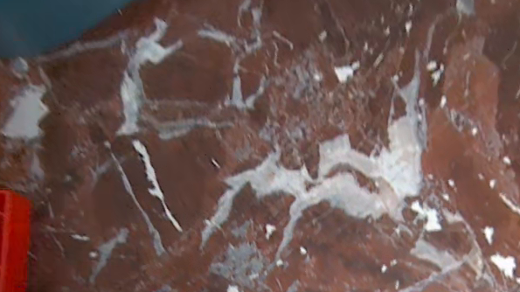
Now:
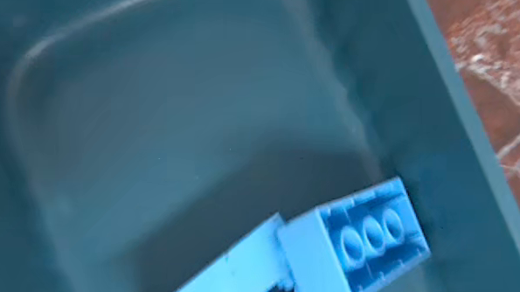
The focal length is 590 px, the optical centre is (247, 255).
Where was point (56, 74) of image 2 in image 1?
out of view
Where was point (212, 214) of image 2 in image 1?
out of view
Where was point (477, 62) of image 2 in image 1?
out of view
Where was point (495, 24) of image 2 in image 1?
out of view
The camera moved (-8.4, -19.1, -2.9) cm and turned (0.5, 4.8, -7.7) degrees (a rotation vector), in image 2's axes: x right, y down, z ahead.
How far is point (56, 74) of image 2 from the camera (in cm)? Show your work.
Match in image 1: out of view, so can't triangulate
Depth by eye ≈ 24.3 cm
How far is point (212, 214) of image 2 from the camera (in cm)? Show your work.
Match in image 1: out of view, so can't triangulate
Depth by eye ≈ 24.6 cm
